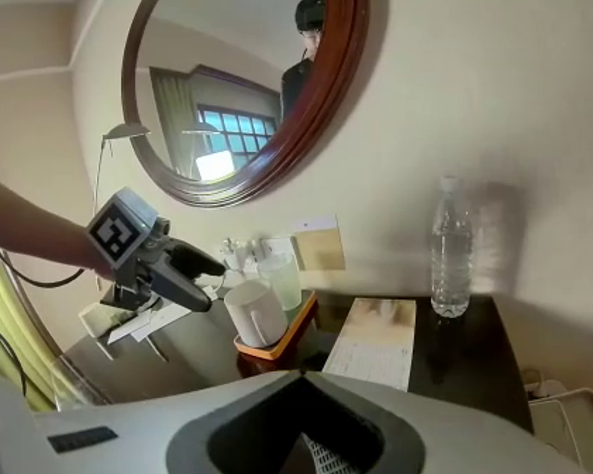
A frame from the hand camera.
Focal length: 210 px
Guess how far pixel (426, 104) is from the lens. Answer in a sentence.
=> It's 27.5 cm away.
Of pixel (416, 96) and pixel (219, 363), which one is farther from the camera? Answer in a sentence.
=> Pixel (219, 363) is more distant.
depth check: pixel (233, 145) beyond pixel (144, 287)? Return a boolean.
=> True
In this picture, how far from the camera is pixel (311, 349)? Answer in a sentence.
=> I'd estimate 31.8 cm.
